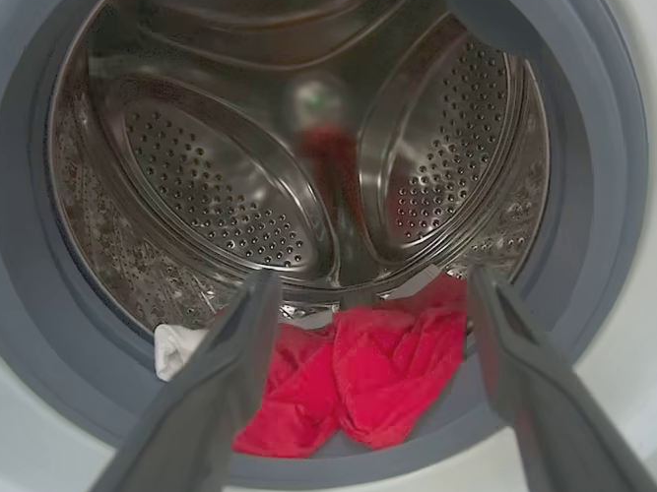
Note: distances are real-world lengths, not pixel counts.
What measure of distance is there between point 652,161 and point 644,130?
0.019 m

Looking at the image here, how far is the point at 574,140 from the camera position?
0.661 ft

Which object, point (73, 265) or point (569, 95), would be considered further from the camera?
point (73, 265)

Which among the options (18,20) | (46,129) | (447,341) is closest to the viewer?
(18,20)

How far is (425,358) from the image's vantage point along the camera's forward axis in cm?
31.1

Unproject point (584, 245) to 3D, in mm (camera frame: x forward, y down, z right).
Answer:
(219, 0, 121)

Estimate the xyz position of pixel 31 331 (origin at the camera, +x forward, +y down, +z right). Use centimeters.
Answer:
(23.4, 3.9, -13.5)

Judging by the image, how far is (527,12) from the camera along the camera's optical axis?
6.45 inches

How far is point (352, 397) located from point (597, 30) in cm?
23.2

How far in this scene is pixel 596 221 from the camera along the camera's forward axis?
0.210 metres

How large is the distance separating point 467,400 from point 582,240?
114mm

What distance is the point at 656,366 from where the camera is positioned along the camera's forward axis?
0.255 meters

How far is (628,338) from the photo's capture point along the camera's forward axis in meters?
0.246

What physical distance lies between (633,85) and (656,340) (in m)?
0.146

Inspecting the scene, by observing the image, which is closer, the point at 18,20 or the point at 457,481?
the point at 18,20

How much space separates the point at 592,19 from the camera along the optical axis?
0.540 ft

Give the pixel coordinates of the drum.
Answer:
(215,184)

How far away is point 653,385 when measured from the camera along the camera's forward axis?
0.853ft
